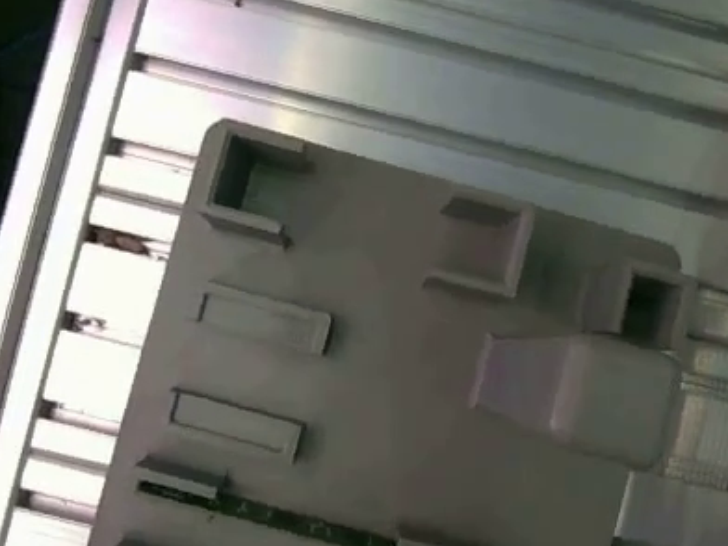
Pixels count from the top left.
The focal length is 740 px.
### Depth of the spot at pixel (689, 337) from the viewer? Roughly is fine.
33cm, roughly.

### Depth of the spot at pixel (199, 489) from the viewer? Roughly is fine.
29cm, roughly.

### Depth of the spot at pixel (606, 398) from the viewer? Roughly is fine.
18cm, roughly.

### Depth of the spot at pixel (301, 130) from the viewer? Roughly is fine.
33cm, roughly.

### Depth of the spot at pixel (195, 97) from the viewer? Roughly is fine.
33cm, roughly.

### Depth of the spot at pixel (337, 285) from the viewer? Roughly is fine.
32cm, roughly.

